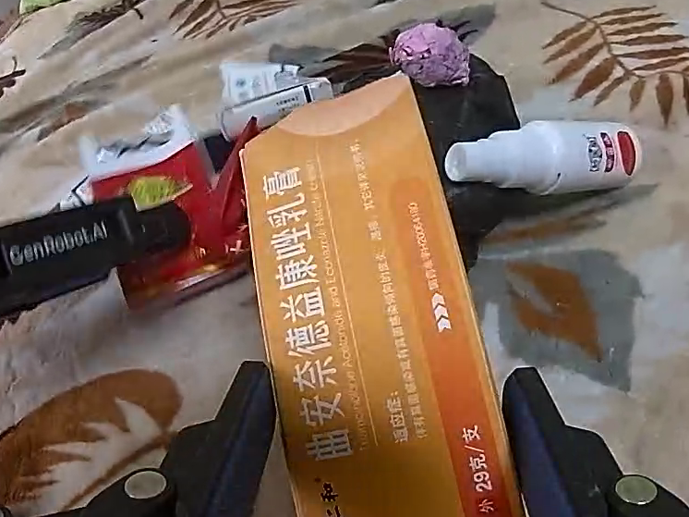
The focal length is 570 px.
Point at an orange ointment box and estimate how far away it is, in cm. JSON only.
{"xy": [388, 404], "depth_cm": 10.7}
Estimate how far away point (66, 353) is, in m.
0.23
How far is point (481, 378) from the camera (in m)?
0.10
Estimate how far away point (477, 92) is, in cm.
22.7
